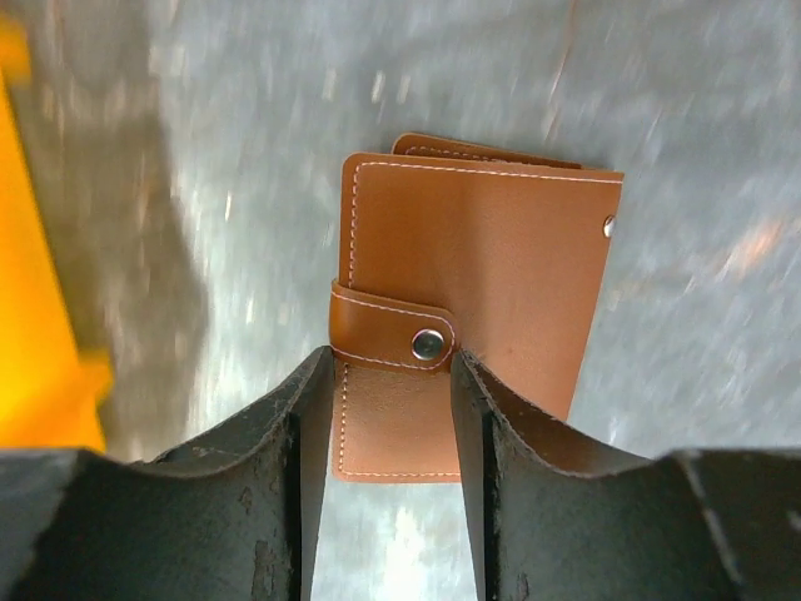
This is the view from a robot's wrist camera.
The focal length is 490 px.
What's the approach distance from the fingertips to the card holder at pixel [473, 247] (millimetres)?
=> 18
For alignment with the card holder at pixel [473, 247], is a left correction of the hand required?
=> nope
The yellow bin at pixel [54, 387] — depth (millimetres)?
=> 129
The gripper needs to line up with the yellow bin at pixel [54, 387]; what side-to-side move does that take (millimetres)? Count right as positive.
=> -89
